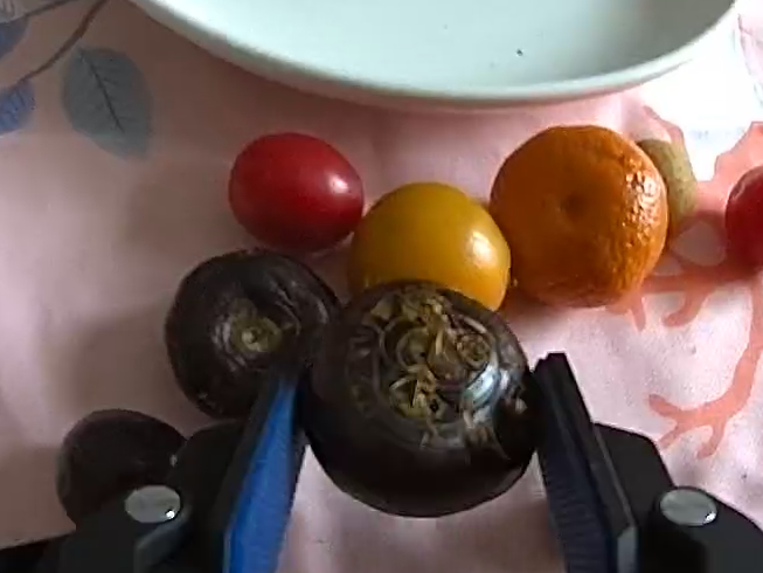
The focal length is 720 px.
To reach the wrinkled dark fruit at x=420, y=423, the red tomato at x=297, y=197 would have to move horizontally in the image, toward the right.
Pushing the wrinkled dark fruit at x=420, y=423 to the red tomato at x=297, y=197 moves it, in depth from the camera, farther
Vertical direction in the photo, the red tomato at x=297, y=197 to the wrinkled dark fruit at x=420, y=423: down.
